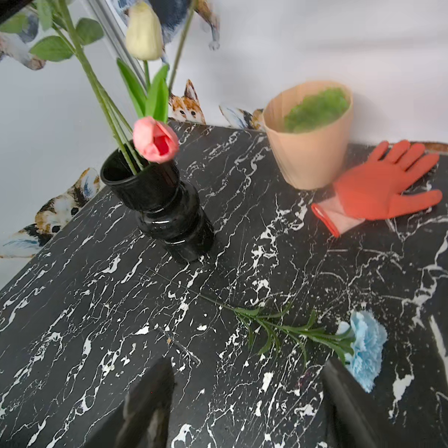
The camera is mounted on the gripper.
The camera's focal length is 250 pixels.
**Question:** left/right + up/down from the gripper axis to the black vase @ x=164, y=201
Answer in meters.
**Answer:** Left by 0.117 m, down by 0.037 m.

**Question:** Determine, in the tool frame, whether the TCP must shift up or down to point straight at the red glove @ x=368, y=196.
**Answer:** Down.

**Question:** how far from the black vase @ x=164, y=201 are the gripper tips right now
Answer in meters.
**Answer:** 0.288 m.

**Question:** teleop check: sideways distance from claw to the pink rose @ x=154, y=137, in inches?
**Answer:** Left by 2.8 in.

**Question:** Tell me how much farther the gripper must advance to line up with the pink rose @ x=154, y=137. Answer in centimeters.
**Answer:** 13.5 cm.

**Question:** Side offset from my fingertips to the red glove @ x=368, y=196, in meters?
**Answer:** Right by 0.180 m.

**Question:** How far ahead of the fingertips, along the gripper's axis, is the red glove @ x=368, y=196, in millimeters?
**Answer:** 297 mm.

